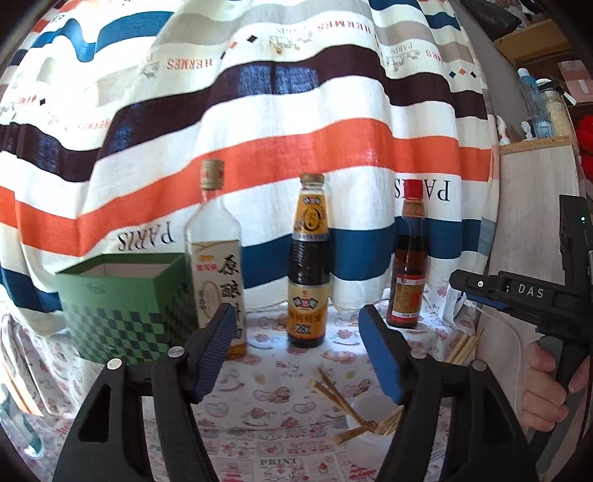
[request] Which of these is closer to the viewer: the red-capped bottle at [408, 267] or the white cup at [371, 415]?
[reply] The white cup is closer.
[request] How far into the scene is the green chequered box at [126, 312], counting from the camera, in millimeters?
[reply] 196 mm, roughly.
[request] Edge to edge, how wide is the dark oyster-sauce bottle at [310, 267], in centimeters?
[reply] 5.6 cm, roughly.
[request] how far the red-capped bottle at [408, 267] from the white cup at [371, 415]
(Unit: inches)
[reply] Approximately 9.5 in.
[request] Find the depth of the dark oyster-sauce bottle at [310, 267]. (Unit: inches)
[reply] The depth is 11.7 in.
